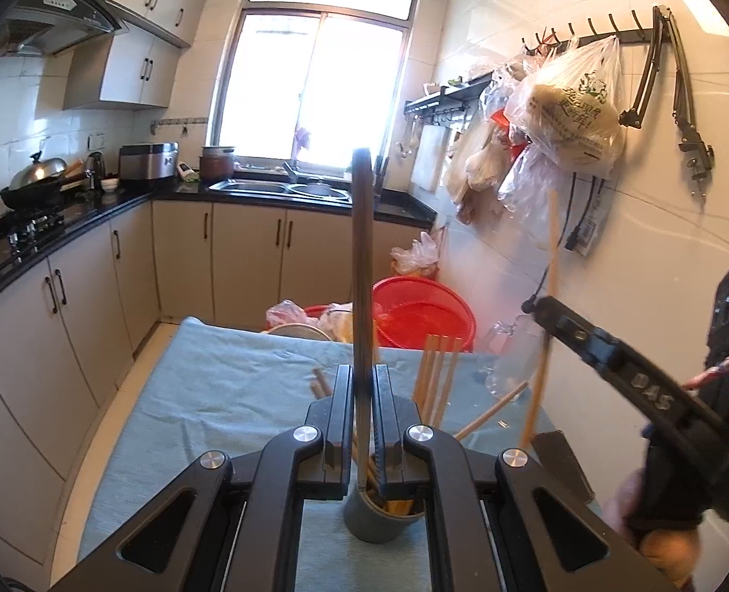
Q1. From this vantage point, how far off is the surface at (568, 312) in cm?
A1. Its depth is about 14.5 centimeters.

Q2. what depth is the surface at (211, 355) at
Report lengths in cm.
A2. Roughly 45.7 centimeters from the viewpoint.

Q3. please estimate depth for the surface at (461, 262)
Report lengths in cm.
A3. Estimated at 113.8 centimeters.

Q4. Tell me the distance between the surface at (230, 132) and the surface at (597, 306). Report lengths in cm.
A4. My estimate is 207.8 centimeters.

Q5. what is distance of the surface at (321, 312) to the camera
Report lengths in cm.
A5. 95.7 centimeters from the camera.

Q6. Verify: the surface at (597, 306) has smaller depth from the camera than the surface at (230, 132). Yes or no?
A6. Yes.

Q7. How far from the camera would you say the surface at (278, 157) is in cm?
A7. 175.9 centimeters from the camera.

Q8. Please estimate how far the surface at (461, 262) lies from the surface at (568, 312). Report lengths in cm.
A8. Approximately 103.7 centimeters.

